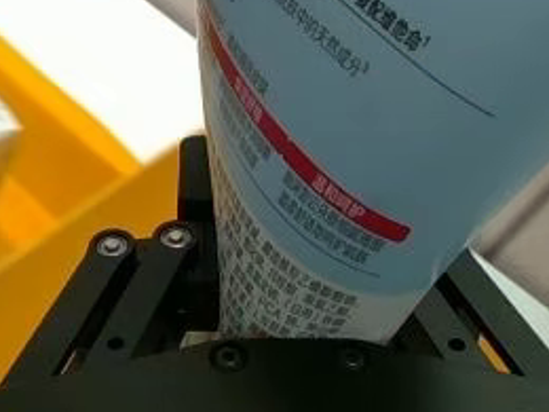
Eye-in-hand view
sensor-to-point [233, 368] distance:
0.124 m
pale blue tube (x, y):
[423, 53]
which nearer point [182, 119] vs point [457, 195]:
point [457, 195]
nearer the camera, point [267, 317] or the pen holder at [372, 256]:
no pen holder in this image
